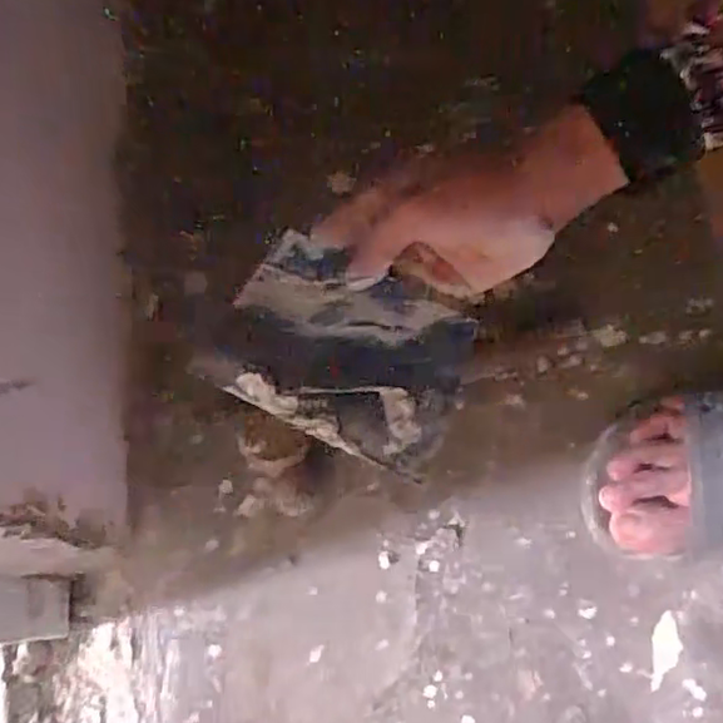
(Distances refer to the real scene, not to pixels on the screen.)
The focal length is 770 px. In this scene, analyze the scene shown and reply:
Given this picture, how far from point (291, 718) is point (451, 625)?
124 millimetres

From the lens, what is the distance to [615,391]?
593 millimetres

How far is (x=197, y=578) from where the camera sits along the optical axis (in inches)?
21.05

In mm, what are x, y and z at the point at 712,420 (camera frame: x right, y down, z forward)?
(239, 41, 535)

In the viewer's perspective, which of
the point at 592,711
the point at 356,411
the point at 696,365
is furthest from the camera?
the point at 696,365

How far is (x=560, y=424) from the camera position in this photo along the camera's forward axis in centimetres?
58.6

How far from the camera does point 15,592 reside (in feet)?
1.593

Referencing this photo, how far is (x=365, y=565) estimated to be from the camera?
1.798 feet

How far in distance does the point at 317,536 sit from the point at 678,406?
0.273 m

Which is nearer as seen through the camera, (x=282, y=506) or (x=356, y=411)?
(x=356, y=411)

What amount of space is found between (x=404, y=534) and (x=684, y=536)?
0.188m

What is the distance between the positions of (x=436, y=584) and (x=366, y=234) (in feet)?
0.845

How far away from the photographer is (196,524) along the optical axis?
1.800 feet

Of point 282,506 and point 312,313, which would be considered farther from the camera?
point 282,506

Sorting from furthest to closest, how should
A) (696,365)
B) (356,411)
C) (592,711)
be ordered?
(696,365)
(592,711)
(356,411)

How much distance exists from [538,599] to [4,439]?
382 mm

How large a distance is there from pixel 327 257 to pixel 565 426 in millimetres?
250

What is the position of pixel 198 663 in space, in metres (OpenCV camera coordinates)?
(-0.111, 0.206, 0.525)

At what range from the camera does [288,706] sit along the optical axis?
0.520 meters

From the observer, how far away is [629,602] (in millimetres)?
544

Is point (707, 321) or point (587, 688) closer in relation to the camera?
point (587, 688)

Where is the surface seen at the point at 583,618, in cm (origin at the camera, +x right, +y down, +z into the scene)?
(15.2, 17.8, 53.9)

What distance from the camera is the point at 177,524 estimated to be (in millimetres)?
546
